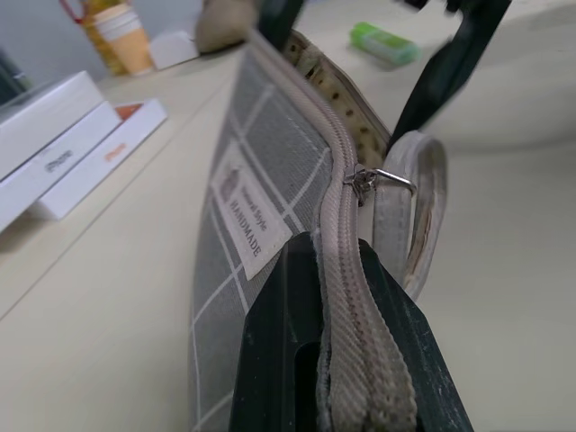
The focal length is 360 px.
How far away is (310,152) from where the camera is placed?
0.109 metres

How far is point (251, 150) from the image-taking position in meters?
0.142

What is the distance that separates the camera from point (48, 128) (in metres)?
0.314

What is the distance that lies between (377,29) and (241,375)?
37.7 centimetres

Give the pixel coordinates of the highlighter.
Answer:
(384, 42)

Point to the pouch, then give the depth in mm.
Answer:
(260, 180), 132 mm

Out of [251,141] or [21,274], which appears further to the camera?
[21,274]

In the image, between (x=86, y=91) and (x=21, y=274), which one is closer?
(x=21, y=274)

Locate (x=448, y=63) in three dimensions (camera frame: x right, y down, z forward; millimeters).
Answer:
(63, -61, 137)

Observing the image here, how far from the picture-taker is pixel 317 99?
11.1 cm

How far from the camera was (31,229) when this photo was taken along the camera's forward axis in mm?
320

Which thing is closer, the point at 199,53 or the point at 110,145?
the point at 110,145

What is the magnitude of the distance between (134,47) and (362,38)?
0.413m

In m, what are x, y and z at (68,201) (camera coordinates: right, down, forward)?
(-0.199, -0.016, 0.320)

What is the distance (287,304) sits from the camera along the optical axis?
0.067m

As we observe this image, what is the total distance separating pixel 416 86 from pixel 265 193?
7.6 cm

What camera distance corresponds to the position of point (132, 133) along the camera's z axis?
14.91 inches

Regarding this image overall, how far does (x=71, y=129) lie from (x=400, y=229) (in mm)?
345

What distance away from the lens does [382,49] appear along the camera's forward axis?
336mm
